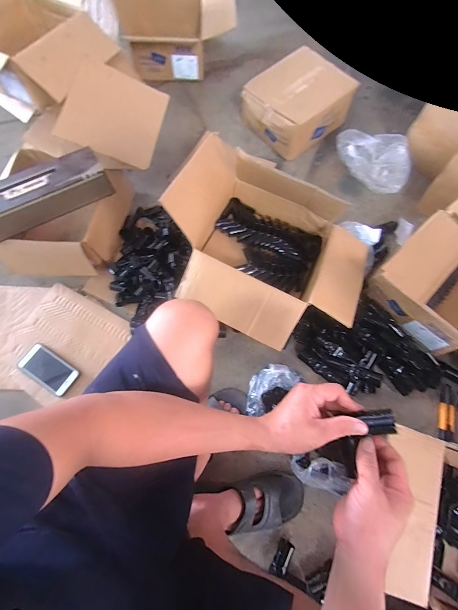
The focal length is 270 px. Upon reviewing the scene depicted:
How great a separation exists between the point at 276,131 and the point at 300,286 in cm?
62.3

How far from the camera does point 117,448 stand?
0.324 metres

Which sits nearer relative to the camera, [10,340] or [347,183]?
[10,340]

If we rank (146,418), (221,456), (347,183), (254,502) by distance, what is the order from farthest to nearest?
(347,183), (221,456), (254,502), (146,418)

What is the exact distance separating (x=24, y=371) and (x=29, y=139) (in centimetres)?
72.3

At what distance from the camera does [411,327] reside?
0.753m

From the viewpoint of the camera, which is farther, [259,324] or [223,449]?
[259,324]

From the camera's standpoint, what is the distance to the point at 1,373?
29.50 inches

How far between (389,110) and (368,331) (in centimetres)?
111.0

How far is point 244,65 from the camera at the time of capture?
1.217 meters

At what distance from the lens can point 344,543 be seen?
12.36 inches

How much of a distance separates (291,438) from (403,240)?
83.4 cm

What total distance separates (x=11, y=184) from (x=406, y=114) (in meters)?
1.548

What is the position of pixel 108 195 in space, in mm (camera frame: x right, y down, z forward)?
(-349, -316, 776)

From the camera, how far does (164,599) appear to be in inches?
14.16

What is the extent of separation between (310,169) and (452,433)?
0.950 metres

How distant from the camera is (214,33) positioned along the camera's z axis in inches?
43.61

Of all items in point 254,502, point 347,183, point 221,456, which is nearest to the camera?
point 254,502

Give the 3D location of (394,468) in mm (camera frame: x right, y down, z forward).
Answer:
(218, 215, 352)

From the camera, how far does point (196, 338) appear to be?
0.404 m

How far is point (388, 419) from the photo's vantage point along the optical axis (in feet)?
1.166

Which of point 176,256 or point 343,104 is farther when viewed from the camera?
point 343,104

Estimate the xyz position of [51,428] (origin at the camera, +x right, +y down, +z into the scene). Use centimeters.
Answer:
(-18.8, 13.0, 28.3)
